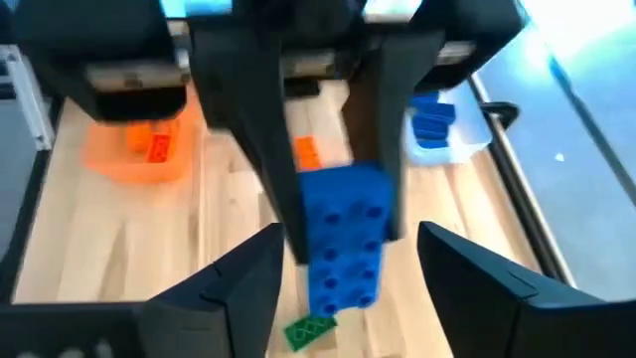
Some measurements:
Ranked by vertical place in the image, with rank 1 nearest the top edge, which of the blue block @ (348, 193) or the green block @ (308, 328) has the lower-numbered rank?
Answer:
The blue block.
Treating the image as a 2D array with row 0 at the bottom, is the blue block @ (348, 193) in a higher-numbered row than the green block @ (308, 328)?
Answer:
Yes.
